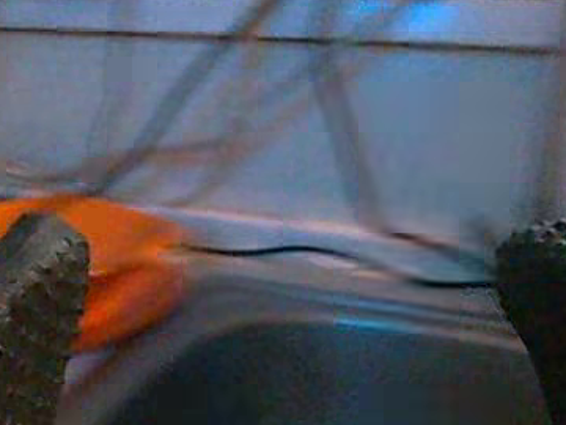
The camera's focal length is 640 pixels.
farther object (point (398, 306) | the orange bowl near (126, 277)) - Point (398, 306)
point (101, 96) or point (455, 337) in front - Point (455, 337)
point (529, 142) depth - 0.463 m
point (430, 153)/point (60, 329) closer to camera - Point (60, 329)
